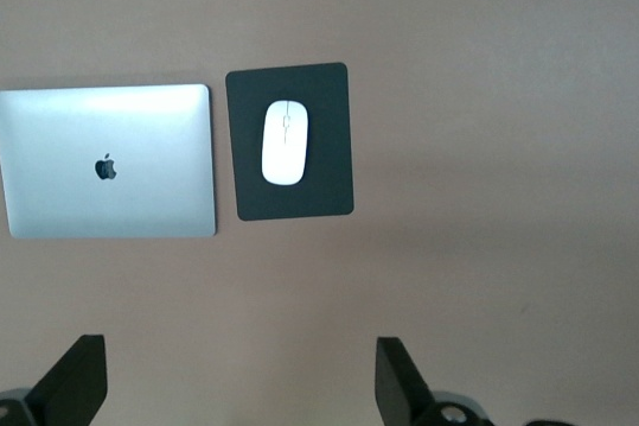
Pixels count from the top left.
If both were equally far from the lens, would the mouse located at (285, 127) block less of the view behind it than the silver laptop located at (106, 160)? yes
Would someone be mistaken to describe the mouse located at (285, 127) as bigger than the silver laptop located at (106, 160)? yes
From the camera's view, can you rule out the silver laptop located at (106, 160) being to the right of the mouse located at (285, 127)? yes
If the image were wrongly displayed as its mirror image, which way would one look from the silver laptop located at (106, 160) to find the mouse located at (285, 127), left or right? left
